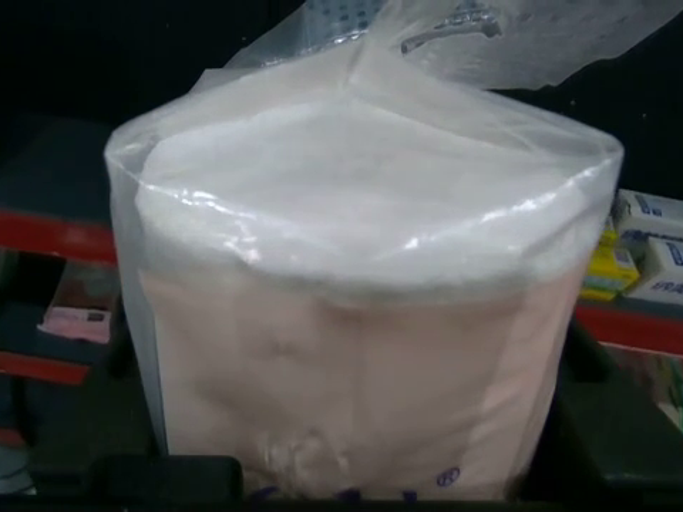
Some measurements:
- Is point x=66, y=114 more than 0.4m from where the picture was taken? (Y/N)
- Y
